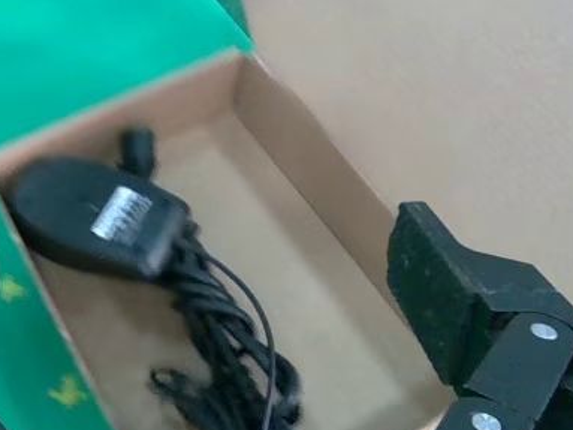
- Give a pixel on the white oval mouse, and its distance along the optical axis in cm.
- I don't see a white oval mouse.
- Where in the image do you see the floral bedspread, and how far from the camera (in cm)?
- I'd need a view that shows the floral bedspread, and this one doesn't.
- Do you have the box in sight? True or false?
- True
